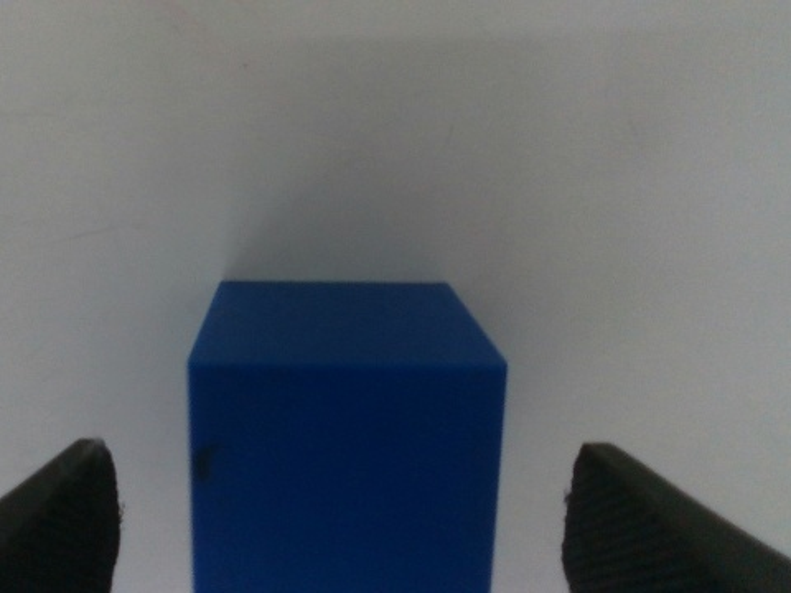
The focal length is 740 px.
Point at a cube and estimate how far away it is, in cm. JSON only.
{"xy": [343, 432], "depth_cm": 11.7}
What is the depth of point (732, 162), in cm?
15.6
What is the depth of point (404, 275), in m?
0.162
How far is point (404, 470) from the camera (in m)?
0.118
